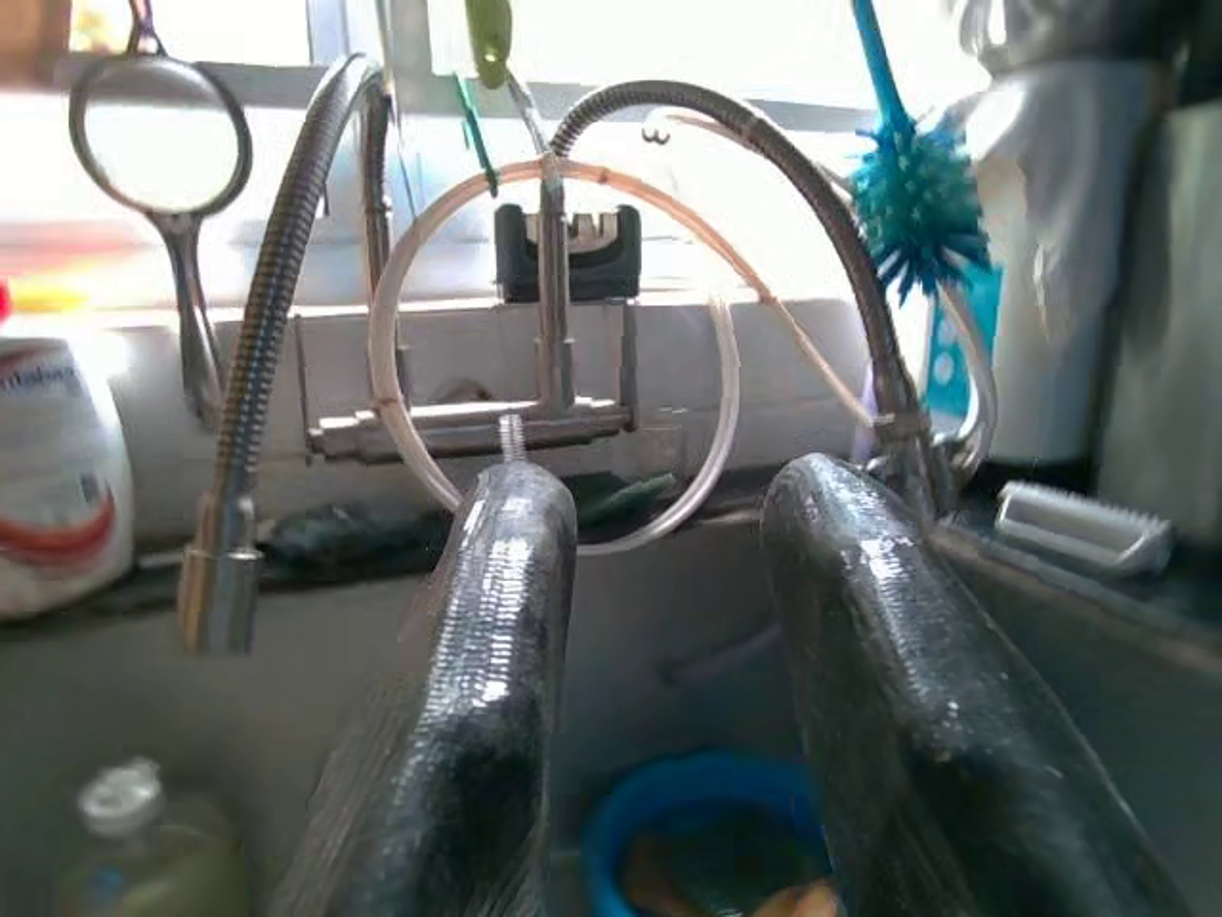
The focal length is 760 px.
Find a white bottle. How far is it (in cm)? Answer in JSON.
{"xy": [65, 472], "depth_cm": 35.4}
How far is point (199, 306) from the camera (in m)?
0.400
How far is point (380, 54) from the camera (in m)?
0.379
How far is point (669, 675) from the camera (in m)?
0.490
